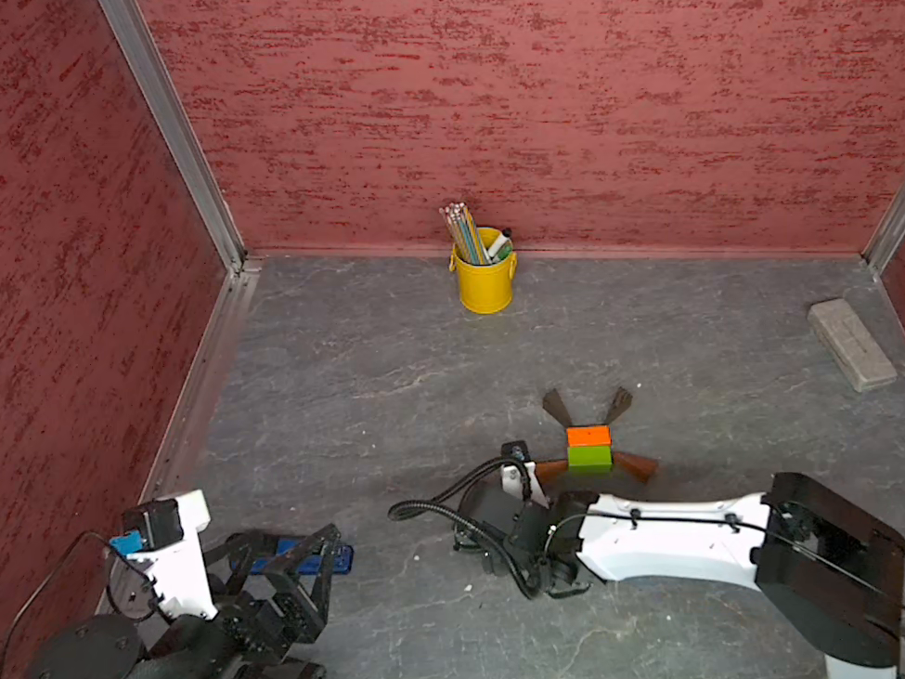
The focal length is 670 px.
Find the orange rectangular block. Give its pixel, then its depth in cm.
(577, 436), 97.0 cm
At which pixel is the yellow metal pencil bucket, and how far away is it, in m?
(485, 289), 1.119 m
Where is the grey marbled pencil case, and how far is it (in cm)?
(844, 334), 108.6 cm
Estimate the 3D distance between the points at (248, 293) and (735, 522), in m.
0.972
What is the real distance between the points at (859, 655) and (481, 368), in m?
0.691
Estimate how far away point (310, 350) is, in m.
1.099
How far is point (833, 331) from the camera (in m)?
1.092
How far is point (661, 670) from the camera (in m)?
0.801
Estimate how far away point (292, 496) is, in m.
0.936
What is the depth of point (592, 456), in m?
0.950
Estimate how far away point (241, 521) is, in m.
0.916
